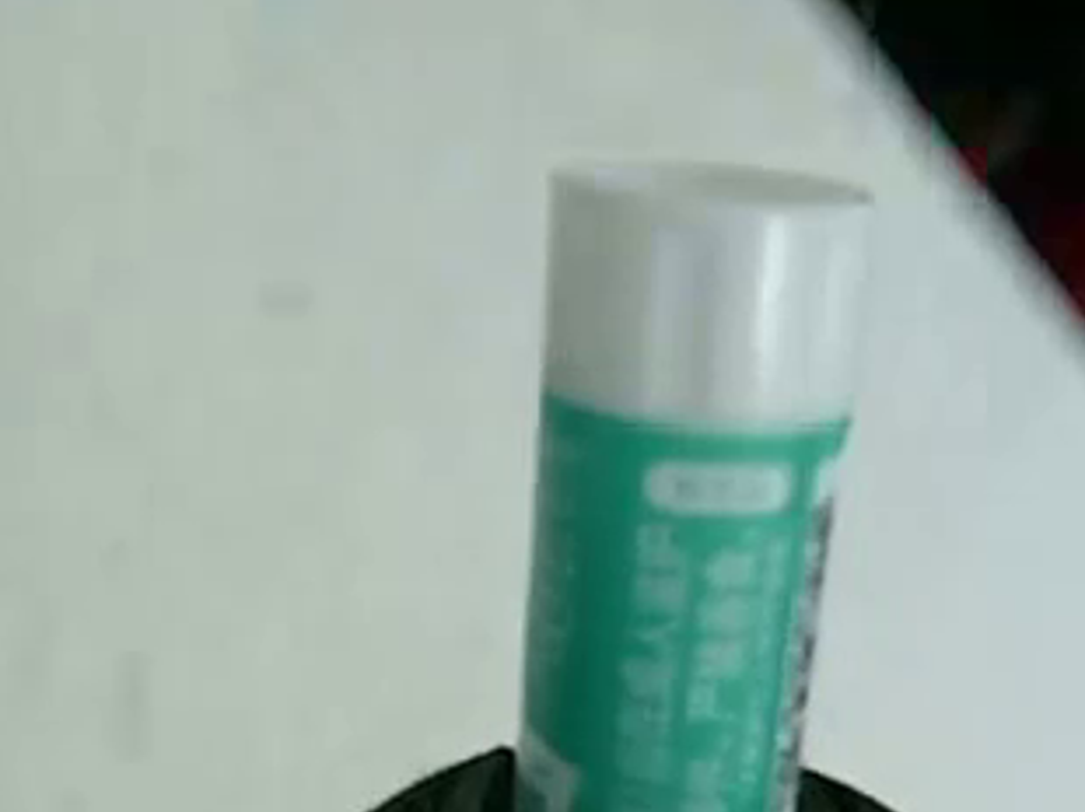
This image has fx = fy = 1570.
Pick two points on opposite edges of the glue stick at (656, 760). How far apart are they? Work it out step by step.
True span: about 2.2 cm
Edge pixels: (518, 751), (797, 770)
Span in pixels = sqrt((797 - 518)^2 + (770 - 751)^2) = 280 px
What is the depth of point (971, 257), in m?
0.43
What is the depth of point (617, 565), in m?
0.11
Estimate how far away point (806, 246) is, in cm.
10.8
